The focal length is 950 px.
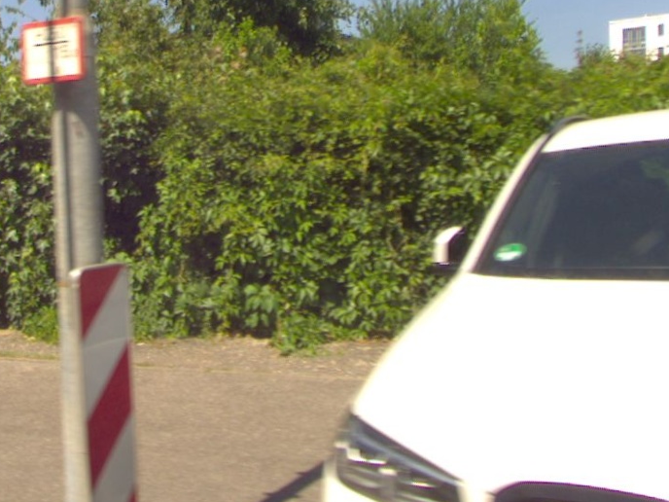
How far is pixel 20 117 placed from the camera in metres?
9.12

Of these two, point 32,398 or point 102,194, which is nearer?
point 32,398

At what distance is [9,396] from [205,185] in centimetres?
297

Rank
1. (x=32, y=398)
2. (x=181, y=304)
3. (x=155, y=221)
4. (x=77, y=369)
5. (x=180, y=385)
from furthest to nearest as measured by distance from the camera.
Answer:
(x=155, y=221) > (x=181, y=304) > (x=77, y=369) > (x=180, y=385) > (x=32, y=398)

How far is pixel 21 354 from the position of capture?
7947mm

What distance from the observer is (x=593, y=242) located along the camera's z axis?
4456 mm

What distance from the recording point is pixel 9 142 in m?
9.28

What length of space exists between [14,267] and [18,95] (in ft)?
5.47

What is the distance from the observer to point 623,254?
174 inches

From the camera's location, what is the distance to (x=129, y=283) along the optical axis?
3.34 metres

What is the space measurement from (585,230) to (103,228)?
6.23m

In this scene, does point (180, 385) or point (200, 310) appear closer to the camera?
point (180, 385)

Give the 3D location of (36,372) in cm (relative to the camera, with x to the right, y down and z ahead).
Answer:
(-232, 92, 721)

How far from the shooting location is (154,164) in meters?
8.89

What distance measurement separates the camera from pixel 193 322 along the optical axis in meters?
8.56

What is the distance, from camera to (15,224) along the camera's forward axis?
9337 millimetres

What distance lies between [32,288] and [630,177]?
6.64 metres

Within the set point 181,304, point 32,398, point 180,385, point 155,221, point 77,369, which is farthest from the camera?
point 155,221

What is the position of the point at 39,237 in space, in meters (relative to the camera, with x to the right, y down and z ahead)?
(-3.14, -0.13, 9.85)

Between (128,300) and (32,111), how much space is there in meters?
6.62

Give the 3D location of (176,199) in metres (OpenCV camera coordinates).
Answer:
(-1.45, -0.45, 8.68)

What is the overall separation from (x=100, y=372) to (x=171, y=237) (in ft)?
6.69

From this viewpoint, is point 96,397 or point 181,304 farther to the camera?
point 181,304
